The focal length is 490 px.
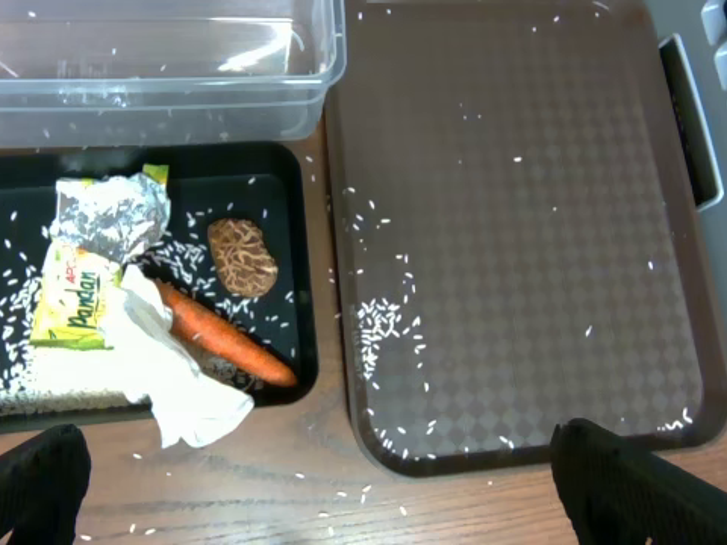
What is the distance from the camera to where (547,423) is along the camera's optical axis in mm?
383

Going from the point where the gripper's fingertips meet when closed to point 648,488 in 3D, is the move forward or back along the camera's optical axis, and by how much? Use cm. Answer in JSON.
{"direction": "back", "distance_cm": 2.2}

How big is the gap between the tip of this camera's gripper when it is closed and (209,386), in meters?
0.212

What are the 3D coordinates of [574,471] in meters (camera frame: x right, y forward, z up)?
(0.038, 0.092, -0.036)

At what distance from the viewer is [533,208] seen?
41.7 centimetres

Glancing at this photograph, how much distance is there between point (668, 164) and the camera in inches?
17.30

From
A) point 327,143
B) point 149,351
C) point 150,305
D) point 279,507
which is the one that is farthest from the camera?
point 327,143

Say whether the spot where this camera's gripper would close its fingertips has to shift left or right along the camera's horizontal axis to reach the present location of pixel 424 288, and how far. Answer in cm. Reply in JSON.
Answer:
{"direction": "right", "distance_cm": 5.6}

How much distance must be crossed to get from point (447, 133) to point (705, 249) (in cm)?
23.0

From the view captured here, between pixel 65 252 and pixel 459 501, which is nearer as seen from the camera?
pixel 65 252

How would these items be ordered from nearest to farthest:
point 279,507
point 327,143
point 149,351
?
1. point 149,351
2. point 279,507
3. point 327,143

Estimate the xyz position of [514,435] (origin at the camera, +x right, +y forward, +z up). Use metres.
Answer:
(0.112, 0.377, -0.122)

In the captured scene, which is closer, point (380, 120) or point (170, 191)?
point (170, 191)

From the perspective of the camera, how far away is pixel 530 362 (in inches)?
15.37

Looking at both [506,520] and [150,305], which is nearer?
[150,305]

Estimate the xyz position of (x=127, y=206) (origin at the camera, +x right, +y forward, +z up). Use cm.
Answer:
(-16.9, 33.9, 4.7)

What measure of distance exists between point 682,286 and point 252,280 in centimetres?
34.9

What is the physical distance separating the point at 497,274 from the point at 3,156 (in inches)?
14.74

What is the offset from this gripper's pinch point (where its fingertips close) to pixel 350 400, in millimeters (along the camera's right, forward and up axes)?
(-1, 265, -60)

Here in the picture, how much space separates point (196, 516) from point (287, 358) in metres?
0.126

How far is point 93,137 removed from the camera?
343 mm

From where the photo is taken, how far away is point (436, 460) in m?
0.364

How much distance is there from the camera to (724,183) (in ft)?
1.340

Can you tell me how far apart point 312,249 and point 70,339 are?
0.183 m

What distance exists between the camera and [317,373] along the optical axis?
1.113 feet

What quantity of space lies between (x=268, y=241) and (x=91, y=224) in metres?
0.128

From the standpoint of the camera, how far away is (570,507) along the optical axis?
9.4cm
